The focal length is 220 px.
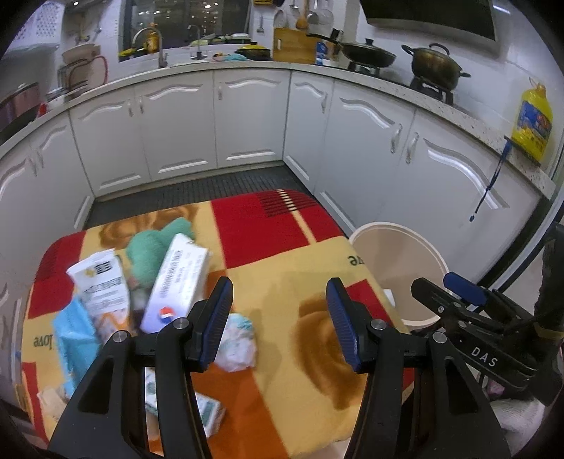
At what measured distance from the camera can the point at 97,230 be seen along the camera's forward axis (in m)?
0.298

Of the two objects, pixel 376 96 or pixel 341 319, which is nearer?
pixel 341 319

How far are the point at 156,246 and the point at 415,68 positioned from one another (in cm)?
102.9

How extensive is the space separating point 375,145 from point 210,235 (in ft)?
2.197

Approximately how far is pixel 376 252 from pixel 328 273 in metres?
0.309

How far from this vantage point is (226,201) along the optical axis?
1.241 feet

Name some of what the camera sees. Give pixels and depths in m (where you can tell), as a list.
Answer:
- green cloth [152, 247]: 0.214 m
- yellow oil bottle [532, 124]
- dark ribbed mat [197, 191]: 1.268 m
- crumpled tissue [238, 339]: 0.190 m
- white box [176, 279]: 0.204 m
- counter stand pots [434, 67]

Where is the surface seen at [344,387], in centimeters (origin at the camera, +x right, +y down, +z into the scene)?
(6.8, 16.2, 17.6)

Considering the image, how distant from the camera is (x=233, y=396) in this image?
6.46 inches

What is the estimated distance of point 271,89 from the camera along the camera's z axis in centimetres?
111.5

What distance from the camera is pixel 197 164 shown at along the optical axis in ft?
4.222

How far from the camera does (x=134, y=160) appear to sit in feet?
3.528

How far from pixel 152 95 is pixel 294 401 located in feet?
4.419

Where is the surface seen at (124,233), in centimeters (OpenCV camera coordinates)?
(-26.4, 0.4, 30.3)

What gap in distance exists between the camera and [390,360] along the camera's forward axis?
57mm

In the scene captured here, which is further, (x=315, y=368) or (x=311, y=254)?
(x=311, y=254)

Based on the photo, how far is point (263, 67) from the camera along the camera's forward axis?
3.288 ft

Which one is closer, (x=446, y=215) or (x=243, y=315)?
(x=243, y=315)
